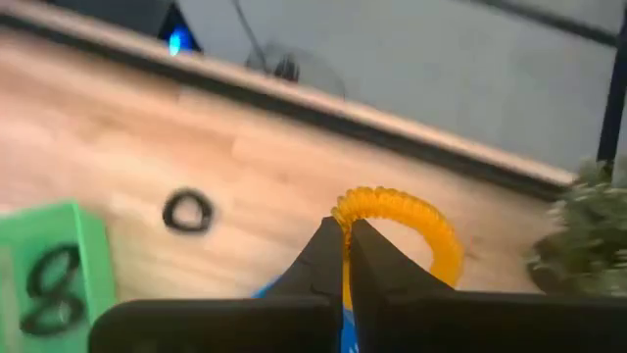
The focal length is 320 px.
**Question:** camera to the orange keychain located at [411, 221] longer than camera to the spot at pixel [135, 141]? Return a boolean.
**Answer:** false

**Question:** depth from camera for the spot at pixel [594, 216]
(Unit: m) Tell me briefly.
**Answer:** Looking through the camera, the spot at pixel [594, 216] is about 0.231m away.

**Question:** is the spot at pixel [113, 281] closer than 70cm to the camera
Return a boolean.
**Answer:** true

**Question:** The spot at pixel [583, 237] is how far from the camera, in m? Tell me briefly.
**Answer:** Measured from the camera, the spot at pixel [583, 237] is 0.236m away.

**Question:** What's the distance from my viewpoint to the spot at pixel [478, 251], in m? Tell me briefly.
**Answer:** From where the picture was taken, the spot at pixel [478, 251] is about 0.350m away.

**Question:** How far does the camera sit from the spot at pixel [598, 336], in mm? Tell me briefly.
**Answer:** The spot at pixel [598, 336] has a depth from the camera of 36mm.

